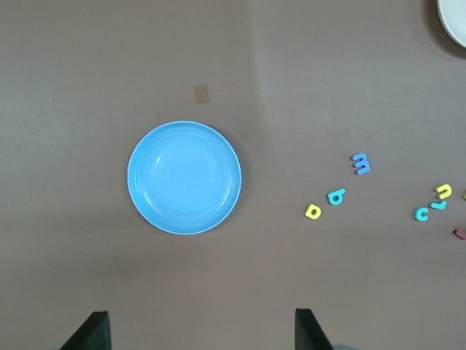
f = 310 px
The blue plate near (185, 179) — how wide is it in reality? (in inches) 7.9 in.
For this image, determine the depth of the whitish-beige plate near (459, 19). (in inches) 20.5 in.
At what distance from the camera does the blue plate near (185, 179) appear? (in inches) 22.2 in.
